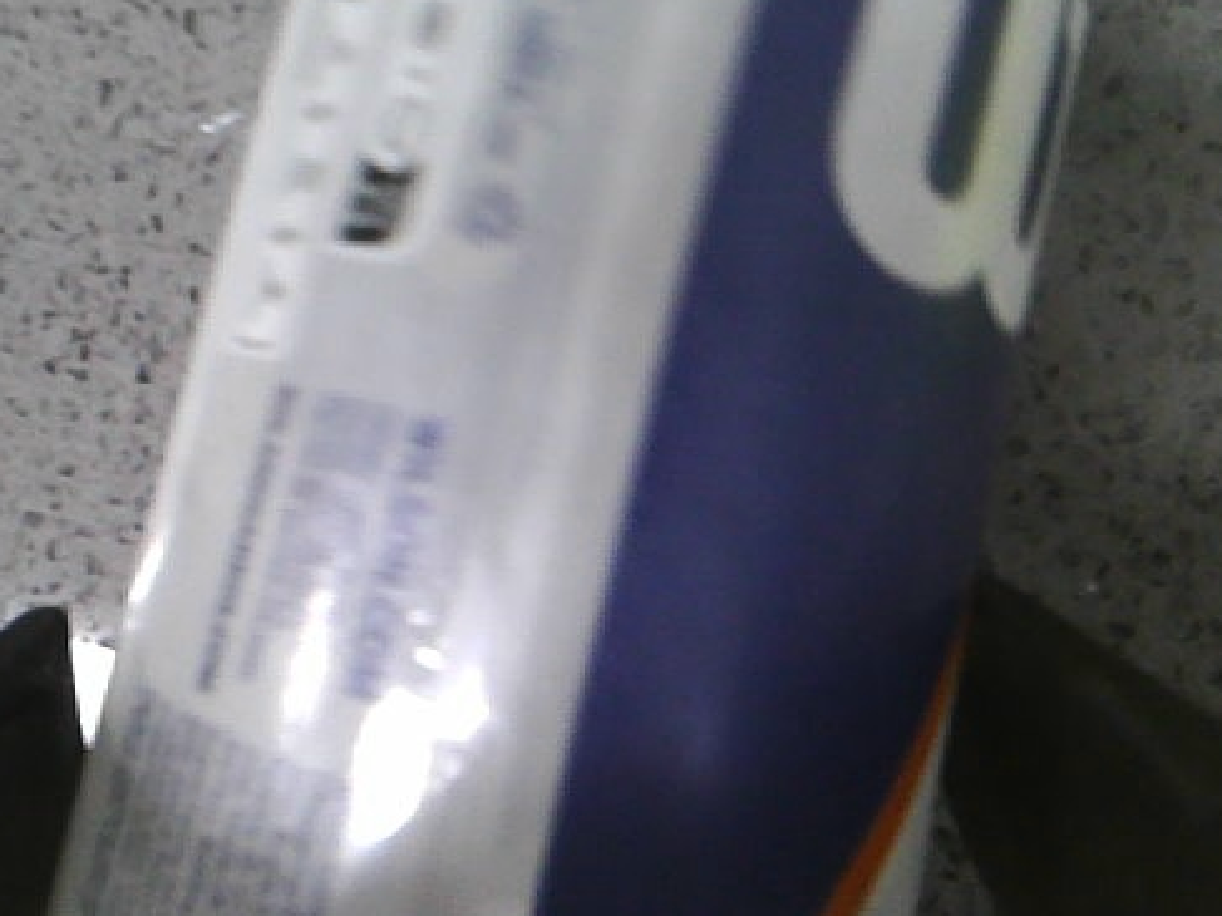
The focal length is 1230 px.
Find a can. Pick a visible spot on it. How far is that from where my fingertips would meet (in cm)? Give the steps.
Where the fingertips would meet: at (520, 684), depth ≈ 11.7 cm
Can: at (538, 651), depth ≈ 7.9 cm
Forward = object depth − fingertip depth = 7.9 − 11.7 = -3.8 cm
Right of the fingertips ≈ 0.0 cm
Down from the fingertips ≈ -1.2 cm
Total distance = √(forward² + right² + down²) = √((-3.8)² + 0.0² + (-1.2)²) = 4.0 cm
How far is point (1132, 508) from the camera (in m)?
0.15
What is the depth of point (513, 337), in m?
0.08
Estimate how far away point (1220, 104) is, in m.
0.15
